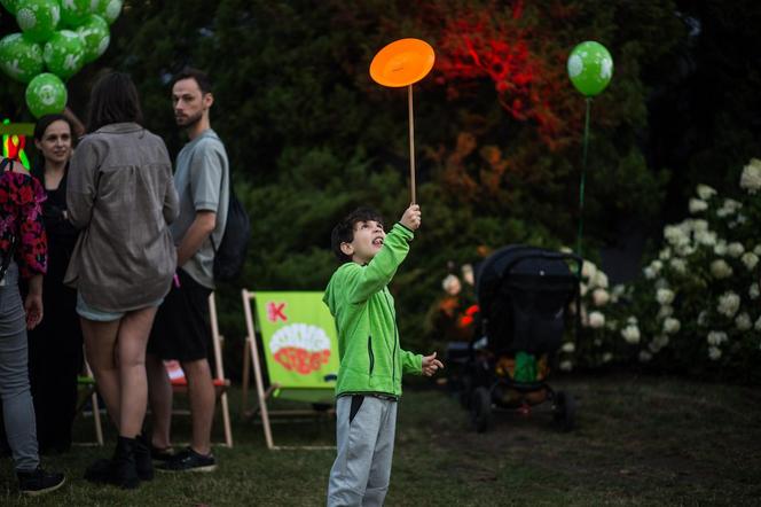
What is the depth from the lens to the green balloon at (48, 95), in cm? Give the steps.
Opposite edges: (44, 72), (44, 115)
Real size across the view ≈ 23.5 cm
Size in the image = 115 - 72 = 43 px
Focal length ≈ 2020 px
Distance from the camera = focal length × real size / size in the image = 2020 × 23.5 / 43 = 1104.0 cm
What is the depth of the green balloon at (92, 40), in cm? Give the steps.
Opposite edges: (89, 16), (102, 55)
Real size across the view ≈ 24.2 cm
Size in the image = √((102 - 89)² + (55 - 16)²) = 41 px
Distance from the camera = focal length × real size / size in the image = 2020 × 24.2 / 41 = 1192.3 cm
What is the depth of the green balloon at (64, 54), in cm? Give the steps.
Opposite edges: (64, 29), (64, 78)
Real size across the view ≈ 27.5 cm
Size in the image = 78 - 29 = 49 px
Distance from the camera = focal length × real size / size in the image = 2020 × 27.5 / 49 = 1133.7 cm
